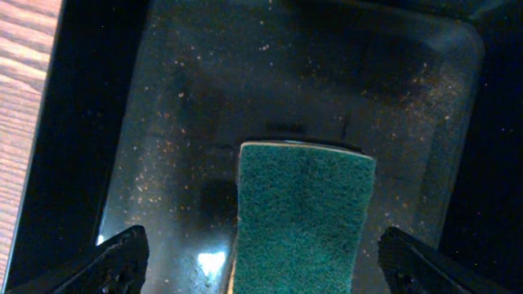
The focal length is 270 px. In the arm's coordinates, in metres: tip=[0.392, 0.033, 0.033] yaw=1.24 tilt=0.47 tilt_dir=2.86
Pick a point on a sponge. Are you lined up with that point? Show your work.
Sponge: at (301, 213)
Where the gripper would land: (261, 231)
Gap right in the image ≈ 0.016 m
Gap up in the image ≈ 0.008 m
Image right, in the arm's axes = (cos(yaw), sin(yaw)) = (cos(1.24), sin(1.24)) = (0.325, 0.946)
Image up, in the arm's axes = (-sin(yaw), cos(yaw)) = (-0.946, 0.325)
Move = gap right × image right + gap up × image up = 0.016 × (0.325, 0.946) + 0.008 × (-0.946, 0.325) = (-0.002, 0.018) m
Goal = tip + move = (0.392, 0.033) + (-0.002, 0.018) = (0.390, 0.051) m
Length of the move = √((-0.002)² + 0.018²) = 0.018 m
Lined up (within 0.02 m)? 0.018 < 0.02, so yes
